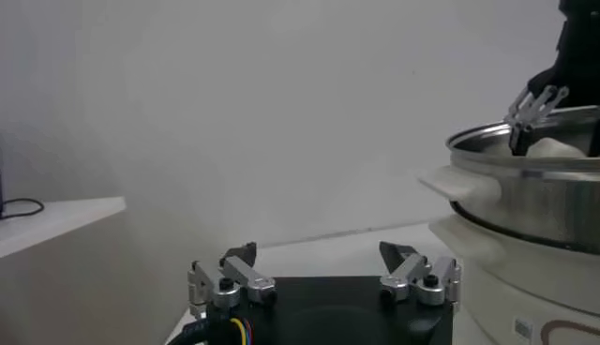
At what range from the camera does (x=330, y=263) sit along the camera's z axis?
0.583 meters

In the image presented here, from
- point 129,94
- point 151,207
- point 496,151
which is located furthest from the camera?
point 151,207

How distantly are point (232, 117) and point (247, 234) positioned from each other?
0.273 m

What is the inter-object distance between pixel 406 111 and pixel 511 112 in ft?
0.955

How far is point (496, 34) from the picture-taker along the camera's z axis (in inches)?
23.78

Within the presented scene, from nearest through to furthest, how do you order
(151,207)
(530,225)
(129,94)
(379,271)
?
(530,225)
(379,271)
(129,94)
(151,207)

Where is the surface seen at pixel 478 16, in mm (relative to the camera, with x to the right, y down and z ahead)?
(345, -312, 598)

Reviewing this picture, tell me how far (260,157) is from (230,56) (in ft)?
0.714

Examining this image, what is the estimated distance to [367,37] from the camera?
0.616 m

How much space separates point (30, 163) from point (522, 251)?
0.946 m

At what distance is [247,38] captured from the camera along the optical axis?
24.69 inches

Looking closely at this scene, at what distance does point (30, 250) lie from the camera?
764 mm

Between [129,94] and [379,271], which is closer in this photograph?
[379,271]

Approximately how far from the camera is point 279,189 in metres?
0.699

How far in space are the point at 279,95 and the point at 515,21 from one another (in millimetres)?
486

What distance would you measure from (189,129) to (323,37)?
346 millimetres

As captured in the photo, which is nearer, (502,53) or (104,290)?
(502,53)

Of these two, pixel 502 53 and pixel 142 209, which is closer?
pixel 502 53

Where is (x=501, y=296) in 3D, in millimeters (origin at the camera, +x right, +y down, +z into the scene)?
(202, 123, 311)

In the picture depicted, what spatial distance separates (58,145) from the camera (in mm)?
698

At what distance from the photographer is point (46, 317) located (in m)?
0.812

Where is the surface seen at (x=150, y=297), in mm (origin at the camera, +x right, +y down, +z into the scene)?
(-390, 312, 781)

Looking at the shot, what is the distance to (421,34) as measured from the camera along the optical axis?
611 millimetres
